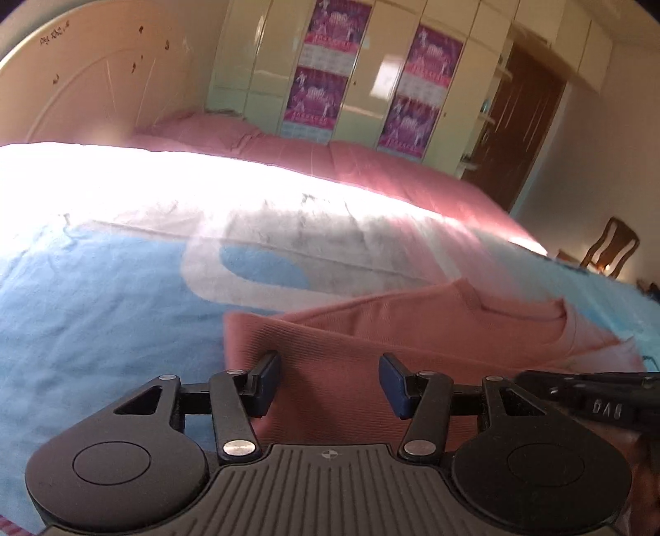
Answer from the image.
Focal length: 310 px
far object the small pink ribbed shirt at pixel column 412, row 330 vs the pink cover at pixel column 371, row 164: the pink cover
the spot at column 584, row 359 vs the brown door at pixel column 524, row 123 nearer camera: the spot at column 584, row 359
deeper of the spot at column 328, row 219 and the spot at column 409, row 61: the spot at column 409, row 61
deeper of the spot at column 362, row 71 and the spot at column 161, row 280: the spot at column 362, row 71
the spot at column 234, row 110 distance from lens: 72 inches
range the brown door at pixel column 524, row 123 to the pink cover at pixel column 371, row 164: 86 inches
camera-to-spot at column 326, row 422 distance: 5 inches
